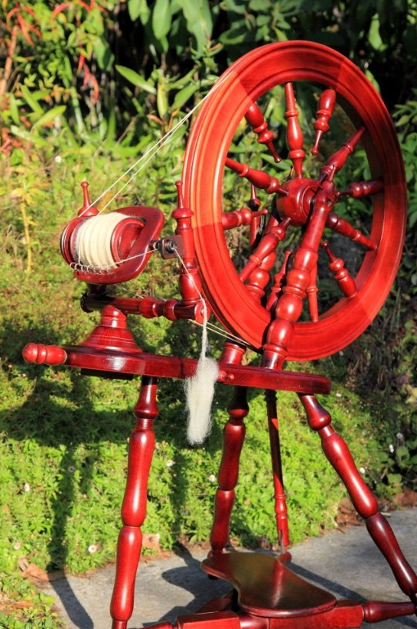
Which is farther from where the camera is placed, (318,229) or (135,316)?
(135,316)

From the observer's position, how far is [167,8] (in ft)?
16.4

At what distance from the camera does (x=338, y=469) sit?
8.65 ft

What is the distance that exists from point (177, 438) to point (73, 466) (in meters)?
0.48

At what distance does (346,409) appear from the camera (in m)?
4.19

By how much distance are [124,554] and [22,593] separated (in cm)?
80

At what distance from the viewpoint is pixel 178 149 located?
5.07 meters

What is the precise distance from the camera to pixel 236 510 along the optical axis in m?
3.65

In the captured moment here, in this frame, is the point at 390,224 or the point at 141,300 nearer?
the point at 141,300

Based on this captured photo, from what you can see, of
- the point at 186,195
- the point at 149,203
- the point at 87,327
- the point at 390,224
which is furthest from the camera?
the point at 149,203

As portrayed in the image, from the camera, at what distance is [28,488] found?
11.1 feet

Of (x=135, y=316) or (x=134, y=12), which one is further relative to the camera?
(x=134, y=12)

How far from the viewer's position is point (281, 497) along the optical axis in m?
3.02

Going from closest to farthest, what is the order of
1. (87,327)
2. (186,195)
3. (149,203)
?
(186,195)
(87,327)
(149,203)

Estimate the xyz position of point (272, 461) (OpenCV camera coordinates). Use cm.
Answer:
(21, 47, 297)

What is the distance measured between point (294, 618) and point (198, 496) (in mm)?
1120

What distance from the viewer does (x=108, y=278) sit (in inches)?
94.4

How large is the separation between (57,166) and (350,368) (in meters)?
1.88

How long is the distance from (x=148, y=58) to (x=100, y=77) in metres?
0.34

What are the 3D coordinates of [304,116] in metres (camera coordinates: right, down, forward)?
(0.53, -1.10, 5.10)

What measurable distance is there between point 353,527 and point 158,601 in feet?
3.64

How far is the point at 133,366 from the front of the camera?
2306 millimetres

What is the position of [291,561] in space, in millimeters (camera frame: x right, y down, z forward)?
(309, 913, 3394)
